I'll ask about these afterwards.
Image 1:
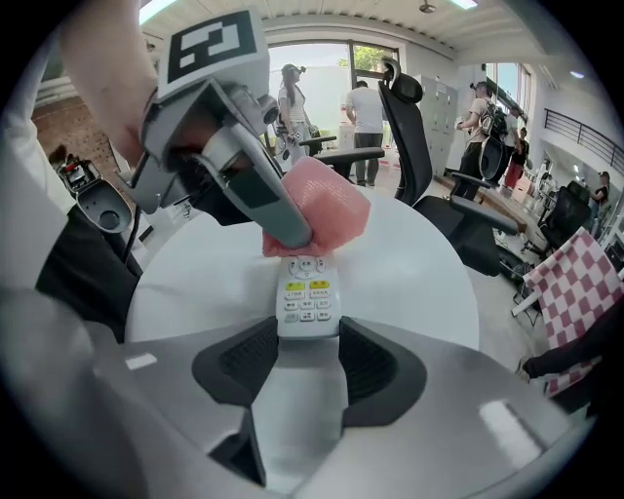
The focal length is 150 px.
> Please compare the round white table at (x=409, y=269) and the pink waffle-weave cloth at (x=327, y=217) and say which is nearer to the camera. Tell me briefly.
The closer one is the pink waffle-weave cloth.
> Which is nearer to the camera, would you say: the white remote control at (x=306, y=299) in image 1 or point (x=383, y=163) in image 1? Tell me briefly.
The nearer one is the white remote control at (x=306, y=299) in image 1.
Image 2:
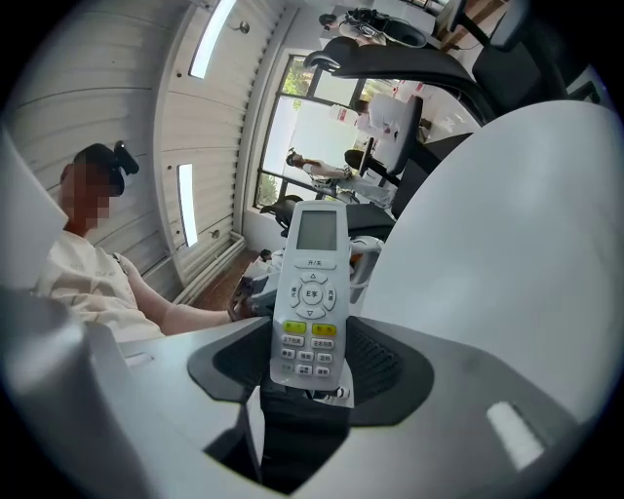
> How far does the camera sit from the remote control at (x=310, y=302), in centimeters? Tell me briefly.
The camera is 9 cm from the remote control at (x=310, y=302).
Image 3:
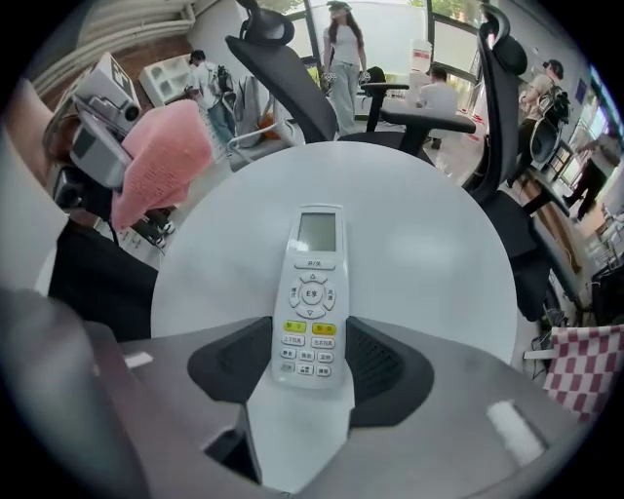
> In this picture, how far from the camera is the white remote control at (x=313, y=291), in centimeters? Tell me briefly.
Looks like 10 cm.
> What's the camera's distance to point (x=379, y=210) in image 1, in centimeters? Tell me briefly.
That's 25 cm.
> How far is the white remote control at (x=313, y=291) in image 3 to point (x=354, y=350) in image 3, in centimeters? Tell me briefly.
About 4 cm apart.
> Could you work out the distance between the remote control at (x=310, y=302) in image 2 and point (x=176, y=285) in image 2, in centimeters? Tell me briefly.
About 344 cm, straight-line.
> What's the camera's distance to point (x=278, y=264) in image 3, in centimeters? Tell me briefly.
16 cm.
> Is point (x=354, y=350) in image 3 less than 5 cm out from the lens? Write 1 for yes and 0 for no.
0
